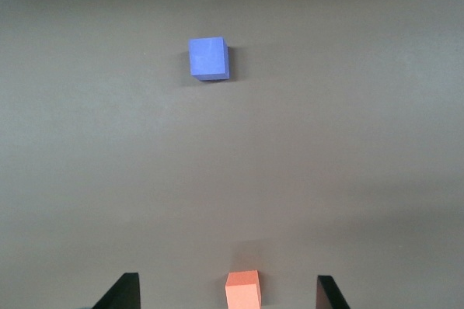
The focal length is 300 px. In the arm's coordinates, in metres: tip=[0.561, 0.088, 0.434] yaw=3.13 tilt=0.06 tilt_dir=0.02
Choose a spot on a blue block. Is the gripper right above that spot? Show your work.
Blue block: pixel (210, 65)
Where the gripper would land: (257, 175)
Gap right in the image ≈ -0.076 m
Gap up in the image ≈ 0.198 m
Image right, in the arm's axes = (cos(yaw), sin(yaw)) = (cos(3.13), sin(3.13)) = (-1.000, 0.012)
Image up, in the arm's axes = (-sin(yaw), cos(yaw)) = (-0.012, -1.000)
Move = gap right · image right + gap up · image up = -0.076 · (-1.000, 0.012) + 0.198 · (-0.012, -1.000) = (0.074, -0.199) m
New position = tip + move = (0.561, 0.088) + (0.074, -0.199) = (0.635, -0.111) m
Distance to move = √(0.074² + (-0.199)²) = 0.212 m
Lined up (within 0.02 m)? 0.212 ≥ 0.02, so no
